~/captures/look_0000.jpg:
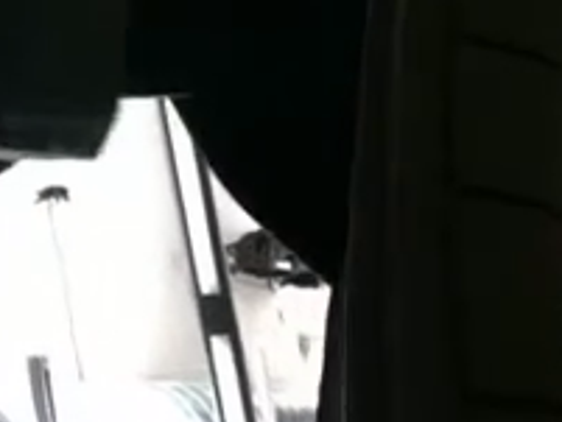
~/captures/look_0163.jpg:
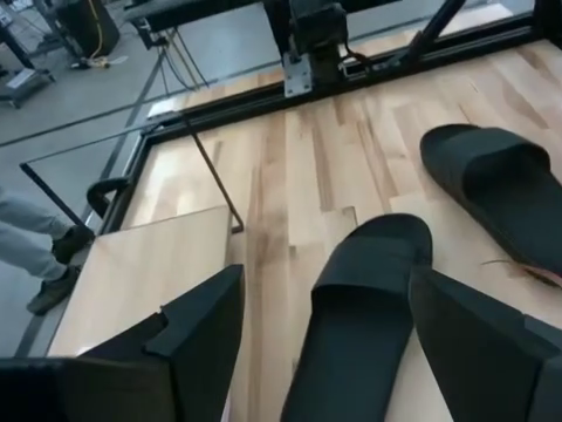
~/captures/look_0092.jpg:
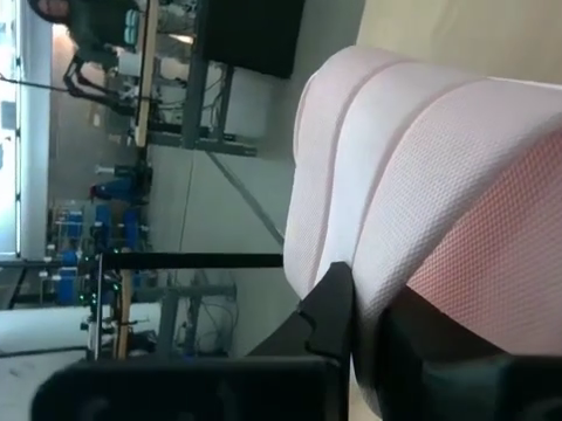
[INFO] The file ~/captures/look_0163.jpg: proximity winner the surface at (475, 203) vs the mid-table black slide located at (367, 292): the mid-table black slide located at (367, 292)
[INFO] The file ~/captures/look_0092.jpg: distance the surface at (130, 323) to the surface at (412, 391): 330.5cm
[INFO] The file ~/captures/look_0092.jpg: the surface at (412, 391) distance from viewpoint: 6.0cm
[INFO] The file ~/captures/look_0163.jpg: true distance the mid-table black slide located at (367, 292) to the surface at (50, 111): 410.4cm
